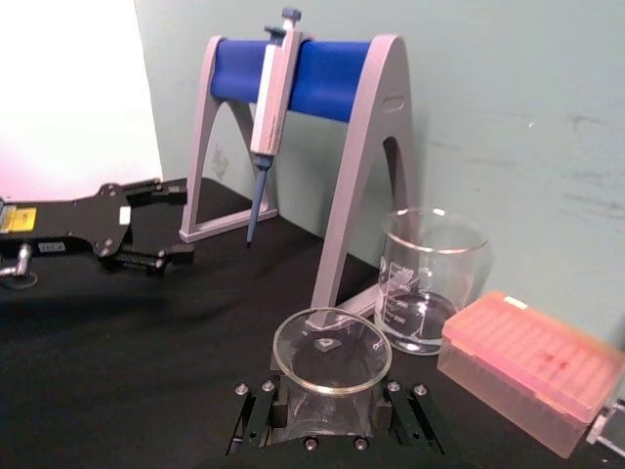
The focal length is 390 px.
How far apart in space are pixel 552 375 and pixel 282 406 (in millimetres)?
244

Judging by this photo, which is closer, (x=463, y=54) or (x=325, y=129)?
(x=463, y=54)

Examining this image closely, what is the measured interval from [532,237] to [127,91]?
950 mm

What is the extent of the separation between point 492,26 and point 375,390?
325 mm

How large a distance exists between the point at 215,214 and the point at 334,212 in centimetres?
36.3

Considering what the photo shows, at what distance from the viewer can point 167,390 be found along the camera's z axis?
322mm

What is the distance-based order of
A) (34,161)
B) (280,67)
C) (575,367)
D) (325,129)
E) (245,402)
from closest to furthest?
(245,402)
(575,367)
(280,67)
(325,129)
(34,161)

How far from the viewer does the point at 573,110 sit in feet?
0.971

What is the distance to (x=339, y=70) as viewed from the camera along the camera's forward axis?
34.3 centimetres

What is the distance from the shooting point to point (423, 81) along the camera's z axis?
0.388m

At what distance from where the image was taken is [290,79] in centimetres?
37.4

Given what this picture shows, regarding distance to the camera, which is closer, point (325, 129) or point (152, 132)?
point (325, 129)

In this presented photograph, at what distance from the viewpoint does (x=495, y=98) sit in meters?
0.338

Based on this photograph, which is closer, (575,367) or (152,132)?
(575,367)

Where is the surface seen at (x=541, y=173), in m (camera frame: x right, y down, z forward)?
(0.198, -0.052, 0.326)

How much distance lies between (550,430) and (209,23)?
72.9cm

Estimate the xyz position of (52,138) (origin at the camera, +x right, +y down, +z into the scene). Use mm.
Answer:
(-597, -223, 882)

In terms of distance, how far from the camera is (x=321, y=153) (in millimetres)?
537

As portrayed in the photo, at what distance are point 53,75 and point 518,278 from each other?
0.980m

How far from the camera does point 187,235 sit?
21.90 inches

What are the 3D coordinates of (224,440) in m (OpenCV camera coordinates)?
(-0.026, 0.063, 0.117)

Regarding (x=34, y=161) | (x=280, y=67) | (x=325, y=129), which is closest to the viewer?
(x=280, y=67)

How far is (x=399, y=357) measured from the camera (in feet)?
1.197
